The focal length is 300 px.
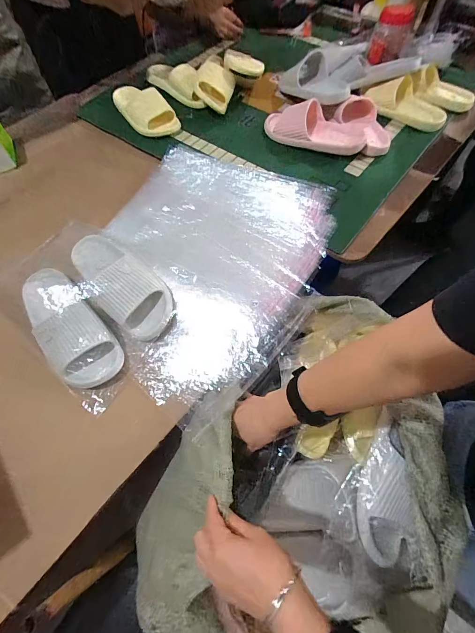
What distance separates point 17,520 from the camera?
17.07 inches

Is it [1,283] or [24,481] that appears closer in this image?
[24,481]

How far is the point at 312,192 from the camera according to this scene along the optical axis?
0.628 m

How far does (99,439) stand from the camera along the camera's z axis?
0.476 meters

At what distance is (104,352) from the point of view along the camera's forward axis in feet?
1.651

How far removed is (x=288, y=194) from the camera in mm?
632

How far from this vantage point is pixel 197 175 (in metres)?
0.686

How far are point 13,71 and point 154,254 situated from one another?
6.323 ft

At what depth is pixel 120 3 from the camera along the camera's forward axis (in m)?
0.722

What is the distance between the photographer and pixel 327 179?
2.346 ft

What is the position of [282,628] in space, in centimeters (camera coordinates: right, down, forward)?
(3.8, 26.3, 25.1)

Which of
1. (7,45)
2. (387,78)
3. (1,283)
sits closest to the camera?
(1,283)

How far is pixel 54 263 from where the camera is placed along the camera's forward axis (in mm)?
623

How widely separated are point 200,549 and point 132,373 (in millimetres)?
282

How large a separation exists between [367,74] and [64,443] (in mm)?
1134

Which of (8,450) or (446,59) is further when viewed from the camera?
(446,59)

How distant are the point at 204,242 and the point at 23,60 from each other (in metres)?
1.923

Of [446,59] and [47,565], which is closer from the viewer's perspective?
[47,565]

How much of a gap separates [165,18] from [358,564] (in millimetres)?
1594

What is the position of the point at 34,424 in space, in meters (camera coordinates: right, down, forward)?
(-0.332, 0.176, 0.489)

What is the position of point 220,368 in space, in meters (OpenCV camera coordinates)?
(-0.029, 0.087, 0.500)

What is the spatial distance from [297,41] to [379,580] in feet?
5.194

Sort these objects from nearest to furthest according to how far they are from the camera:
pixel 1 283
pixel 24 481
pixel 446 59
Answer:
1. pixel 24 481
2. pixel 1 283
3. pixel 446 59
